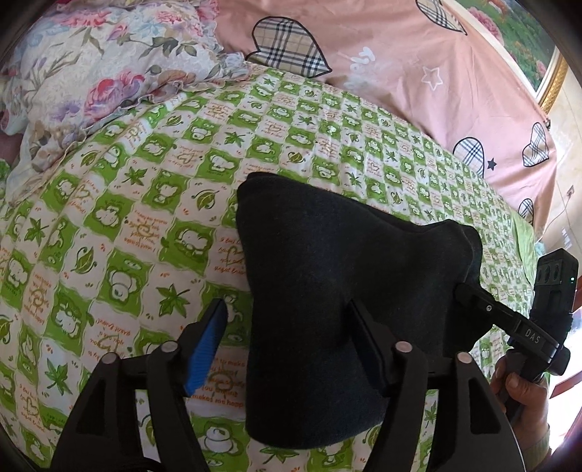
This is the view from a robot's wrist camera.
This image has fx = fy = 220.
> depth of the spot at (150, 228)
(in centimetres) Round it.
Somewhere near 16 cm.
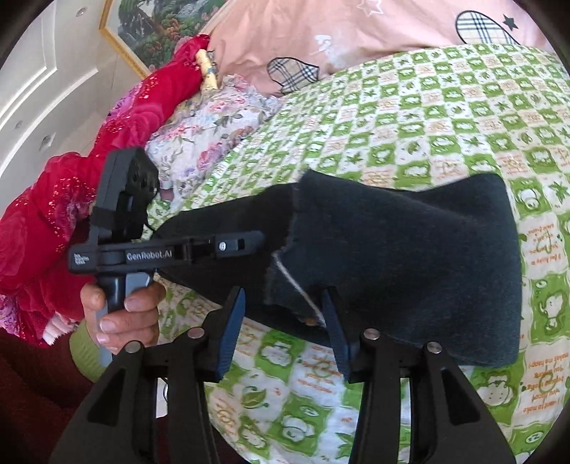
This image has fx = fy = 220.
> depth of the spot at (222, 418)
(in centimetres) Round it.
Somewhere near 14 cm.
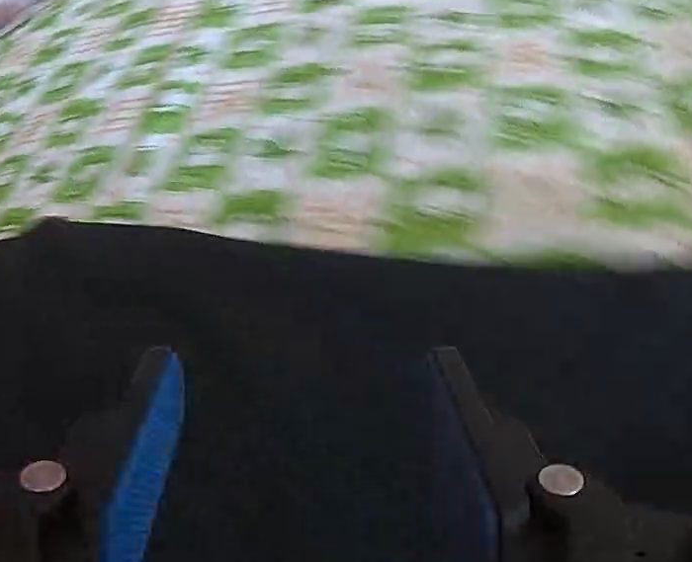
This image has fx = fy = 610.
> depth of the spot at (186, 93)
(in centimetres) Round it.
Somewhere near 33 cm.
